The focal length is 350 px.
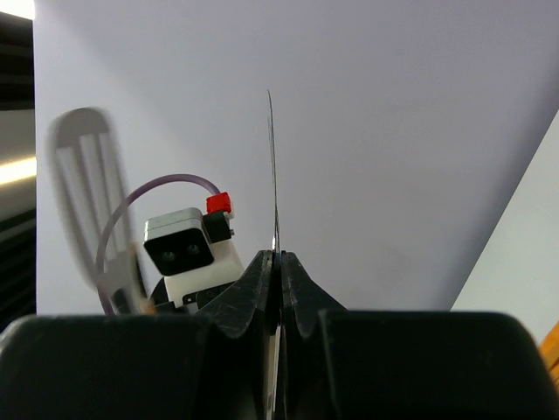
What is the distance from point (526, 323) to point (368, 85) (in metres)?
0.436

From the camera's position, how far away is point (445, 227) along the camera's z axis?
65.7 cm

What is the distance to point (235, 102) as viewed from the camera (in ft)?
2.084

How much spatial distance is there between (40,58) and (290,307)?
801 mm

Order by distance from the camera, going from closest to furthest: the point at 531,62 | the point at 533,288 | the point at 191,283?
the point at 191,283 → the point at 533,288 → the point at 531,62

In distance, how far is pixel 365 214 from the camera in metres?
0.673

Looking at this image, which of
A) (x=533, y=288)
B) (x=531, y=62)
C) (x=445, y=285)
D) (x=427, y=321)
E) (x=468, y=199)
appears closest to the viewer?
(x=427, y=321)

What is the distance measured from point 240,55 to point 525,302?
0.596m

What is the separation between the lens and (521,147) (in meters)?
0.589

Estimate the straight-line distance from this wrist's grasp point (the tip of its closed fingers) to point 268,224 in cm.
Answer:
56.0

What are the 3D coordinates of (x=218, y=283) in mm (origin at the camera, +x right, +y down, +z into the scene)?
(-43, 55, 256)

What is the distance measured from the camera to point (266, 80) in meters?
0.615

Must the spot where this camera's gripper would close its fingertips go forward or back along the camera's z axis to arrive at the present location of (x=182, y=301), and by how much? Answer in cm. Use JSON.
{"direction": "forward", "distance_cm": 10.6}

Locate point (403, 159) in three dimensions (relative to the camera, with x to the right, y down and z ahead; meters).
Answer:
(0.233, -0.089, 0.627)

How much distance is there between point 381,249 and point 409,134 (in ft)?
0.759

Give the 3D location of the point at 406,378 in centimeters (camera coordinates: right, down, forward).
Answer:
(1.1, 1.5, 3.0)

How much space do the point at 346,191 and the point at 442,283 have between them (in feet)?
0.911

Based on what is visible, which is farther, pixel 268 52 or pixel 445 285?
pixel 445 285

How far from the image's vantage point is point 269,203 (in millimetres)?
692

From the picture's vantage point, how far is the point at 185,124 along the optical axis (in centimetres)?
66.2

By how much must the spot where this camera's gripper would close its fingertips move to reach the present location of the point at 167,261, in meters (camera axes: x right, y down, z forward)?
(-0.077, 0.016, 0.094)

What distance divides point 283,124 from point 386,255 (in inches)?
13.05

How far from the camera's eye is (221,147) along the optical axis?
66.7 cm

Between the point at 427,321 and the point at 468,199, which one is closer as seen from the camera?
the point at 427,321

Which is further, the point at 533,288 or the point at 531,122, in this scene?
the point at 531,122

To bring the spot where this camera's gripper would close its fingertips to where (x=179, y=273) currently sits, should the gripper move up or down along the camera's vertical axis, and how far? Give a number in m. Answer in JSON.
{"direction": "down", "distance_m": 0.027}

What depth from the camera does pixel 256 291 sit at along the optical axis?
9.4 centimetres
